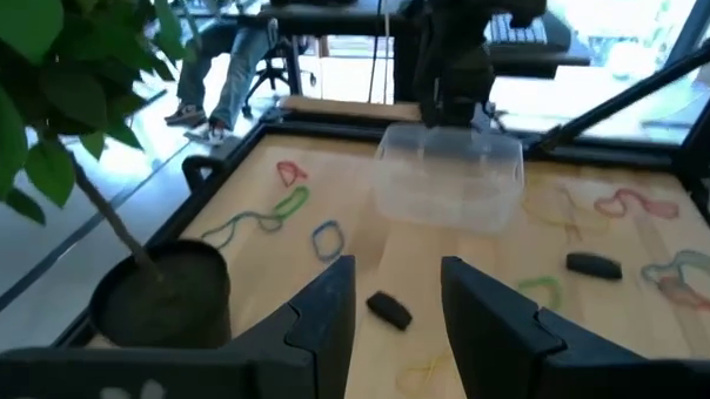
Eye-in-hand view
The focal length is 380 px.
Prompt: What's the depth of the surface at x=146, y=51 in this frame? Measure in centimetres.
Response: 19.8 centimetres

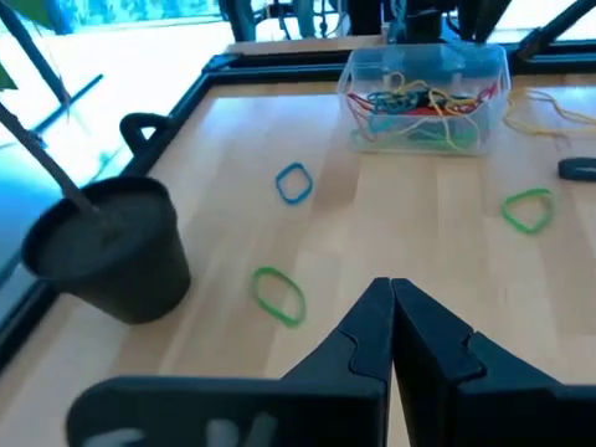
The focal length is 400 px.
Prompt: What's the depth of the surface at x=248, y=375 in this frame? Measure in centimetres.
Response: 33.6 centimetres

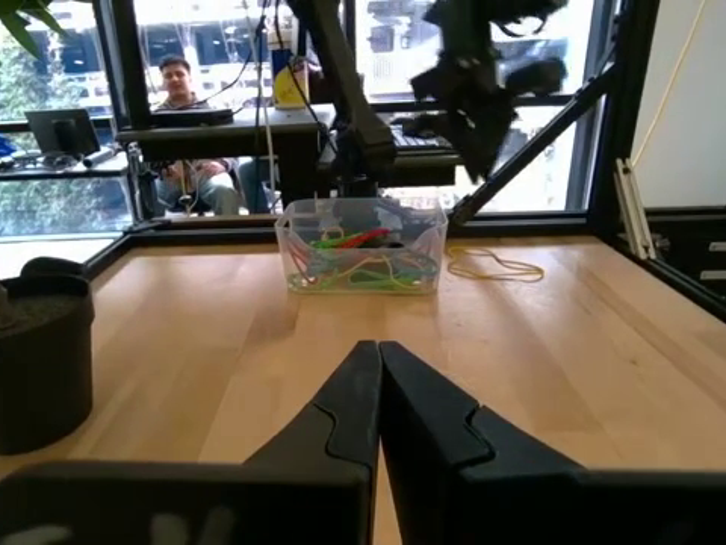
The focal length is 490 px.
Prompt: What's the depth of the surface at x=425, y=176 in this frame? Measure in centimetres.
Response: 105.2 centimetres

